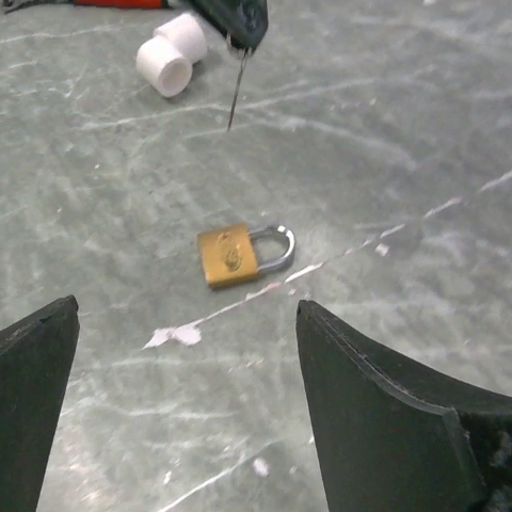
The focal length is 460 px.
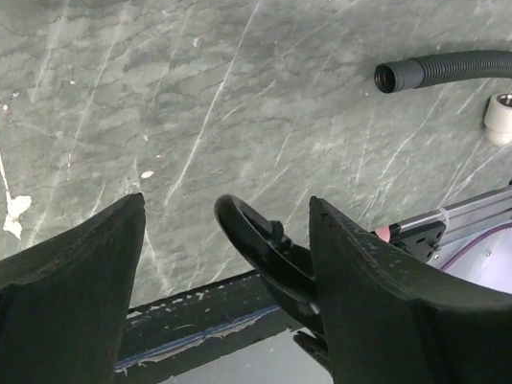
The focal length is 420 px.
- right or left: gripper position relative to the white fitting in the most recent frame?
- left
